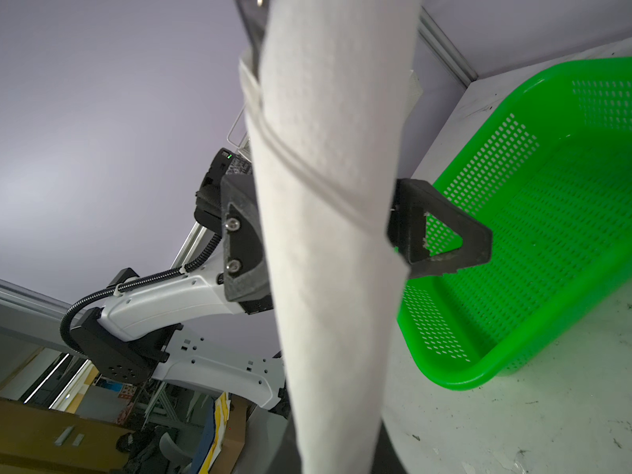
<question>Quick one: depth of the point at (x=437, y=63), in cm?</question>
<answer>66.3 centimetres.</answer>
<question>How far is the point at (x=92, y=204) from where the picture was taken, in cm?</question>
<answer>63.3 centimetres.</answer>
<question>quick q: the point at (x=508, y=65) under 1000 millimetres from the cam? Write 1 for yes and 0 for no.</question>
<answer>1</answer>
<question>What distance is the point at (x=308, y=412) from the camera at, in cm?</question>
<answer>6.3 centimetres.</answer>
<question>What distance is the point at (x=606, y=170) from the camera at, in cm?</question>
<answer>30.9 centimetres.</answer>
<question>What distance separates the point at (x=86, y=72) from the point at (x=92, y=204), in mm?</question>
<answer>256 millimetres.</answer>
